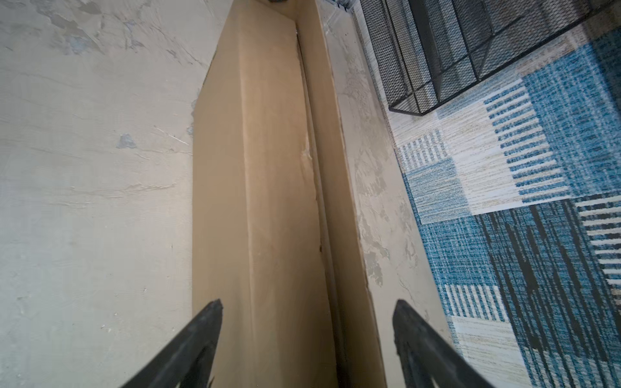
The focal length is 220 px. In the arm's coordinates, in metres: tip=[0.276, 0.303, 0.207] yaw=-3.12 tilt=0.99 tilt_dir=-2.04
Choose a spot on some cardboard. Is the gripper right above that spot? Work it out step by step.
Cardboard: at (257, 267)
Where the gripper would land: (277, 310)
Offset right in the picture ≈ -0.012 m
Offset up in the picture ≈ 0.020 m
Picture right, in the arm's axes = (cos(yaw), sin(yaw)) = (cos(-3.12), sin(-3.12)) = (-1.000, -0.022)
Picture up, in the arm's axes = (-sin(yaw), cos(yaw)) = (0.022, -1.000)
Move = offset right × picture right + offset up × picture up = -0.012 × (-1.000, -0.022) + 0.020 × (0.022, -1.000) = (0.012, -0.020) m
Goal = tip + move = (0.276, 0.303) + (0.012, -0.020) = (0.288, 0.283) m
Distance to move = √(0.012² + (-0.020)²) = 0.023 m
Lined up (within 0.02 m)? 0.023 ≥ 0.02, so no
